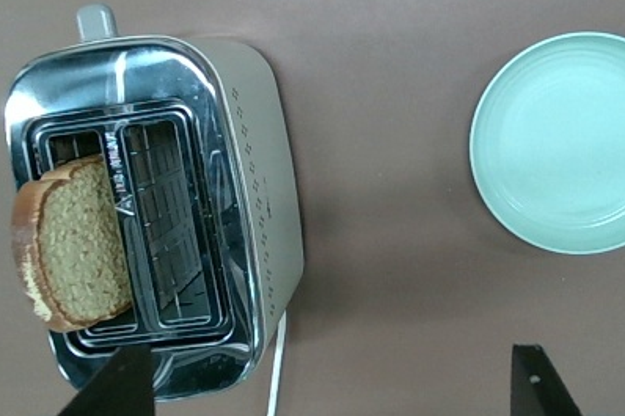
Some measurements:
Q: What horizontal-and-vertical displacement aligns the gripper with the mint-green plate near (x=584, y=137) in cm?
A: right by 20.3 centimeters and up by 1.9 centimeters
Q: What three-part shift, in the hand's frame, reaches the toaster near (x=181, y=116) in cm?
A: left by 11.3 centimeters, up by 4.9 centimeters and forward by 23.1 centimeters
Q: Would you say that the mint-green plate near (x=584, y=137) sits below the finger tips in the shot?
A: no
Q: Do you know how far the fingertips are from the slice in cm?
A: approx. 28.1 centimeters
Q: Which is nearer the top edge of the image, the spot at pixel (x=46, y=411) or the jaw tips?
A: the jaw tips
